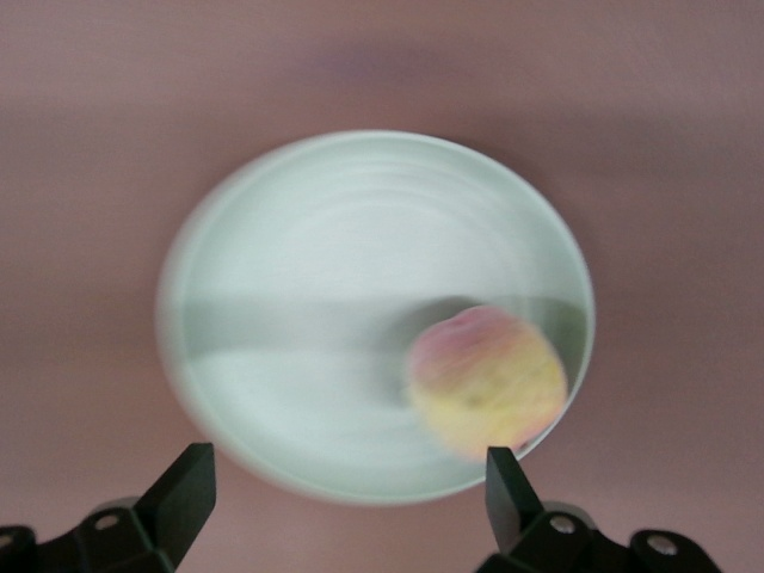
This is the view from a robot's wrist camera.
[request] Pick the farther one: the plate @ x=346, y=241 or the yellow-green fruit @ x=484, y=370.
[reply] plate
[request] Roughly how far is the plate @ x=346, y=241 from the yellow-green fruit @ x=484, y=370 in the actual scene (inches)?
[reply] 3.9
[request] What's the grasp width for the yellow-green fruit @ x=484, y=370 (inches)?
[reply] 2.8
